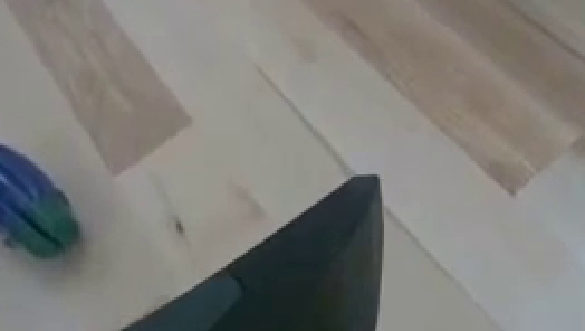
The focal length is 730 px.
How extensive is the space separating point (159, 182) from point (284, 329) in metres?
0.321

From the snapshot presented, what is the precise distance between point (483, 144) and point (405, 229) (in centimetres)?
5.5

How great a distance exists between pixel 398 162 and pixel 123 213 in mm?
135

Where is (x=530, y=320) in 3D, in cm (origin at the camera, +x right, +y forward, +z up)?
(9.4, 28.5, -6.2)

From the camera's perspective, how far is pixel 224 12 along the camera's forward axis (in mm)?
434

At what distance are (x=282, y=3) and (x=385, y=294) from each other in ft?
0.622

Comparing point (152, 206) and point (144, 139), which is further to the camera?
point (144, 139)

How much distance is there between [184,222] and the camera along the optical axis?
36.5 cm

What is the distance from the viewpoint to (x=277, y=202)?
0.353 metres

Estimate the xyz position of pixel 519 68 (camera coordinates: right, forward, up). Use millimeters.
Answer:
(112, 348, 48)

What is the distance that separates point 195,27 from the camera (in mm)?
434

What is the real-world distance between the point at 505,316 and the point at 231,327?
24.5 centimetres

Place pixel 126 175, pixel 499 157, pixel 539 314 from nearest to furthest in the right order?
pixel 539 314 → pixel 499 157 → pixel 126 175

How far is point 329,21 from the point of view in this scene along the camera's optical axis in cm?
40.5

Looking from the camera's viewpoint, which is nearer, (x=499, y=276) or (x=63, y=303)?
(x=499, y=276)

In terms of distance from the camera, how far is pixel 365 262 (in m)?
0.093

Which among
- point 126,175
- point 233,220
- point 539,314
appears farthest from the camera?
point 126,175

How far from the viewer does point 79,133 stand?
0.417 m

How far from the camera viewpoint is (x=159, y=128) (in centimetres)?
40.1

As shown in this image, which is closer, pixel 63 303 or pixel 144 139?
pixel 63 303

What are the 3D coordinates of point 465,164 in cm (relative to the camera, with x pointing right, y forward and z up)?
(8.0, 33.1, 0.0)

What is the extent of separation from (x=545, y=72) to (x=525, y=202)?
72mm

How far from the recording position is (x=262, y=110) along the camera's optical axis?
0.386m
